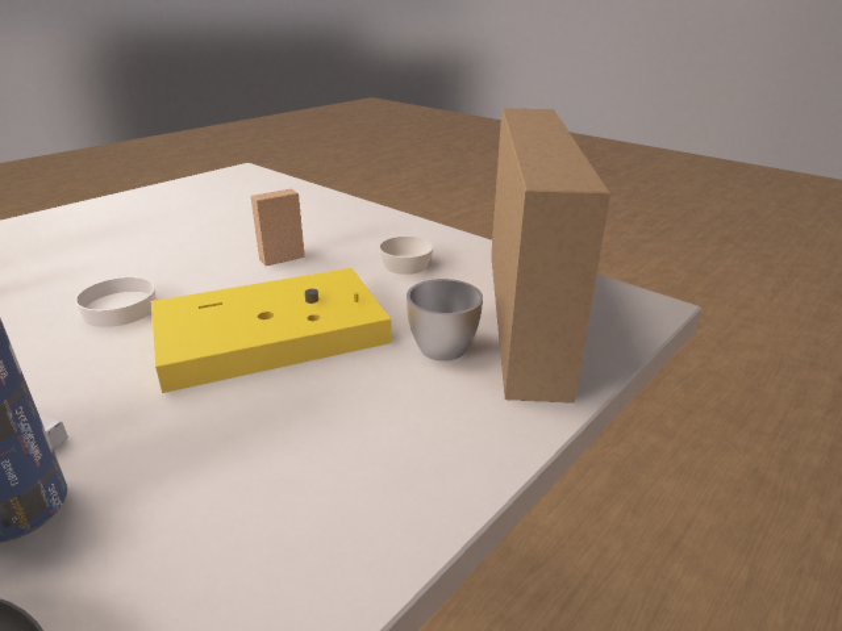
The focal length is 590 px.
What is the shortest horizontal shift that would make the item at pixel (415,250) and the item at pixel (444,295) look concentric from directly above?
6.6in
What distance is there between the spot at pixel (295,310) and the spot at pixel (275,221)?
6.1in
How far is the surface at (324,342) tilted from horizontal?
90°
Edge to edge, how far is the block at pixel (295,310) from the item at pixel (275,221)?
3.3in
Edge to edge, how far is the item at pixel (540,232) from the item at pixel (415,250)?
2.5in
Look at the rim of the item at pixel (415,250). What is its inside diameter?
2.2in
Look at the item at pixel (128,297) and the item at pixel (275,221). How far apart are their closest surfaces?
4.5in
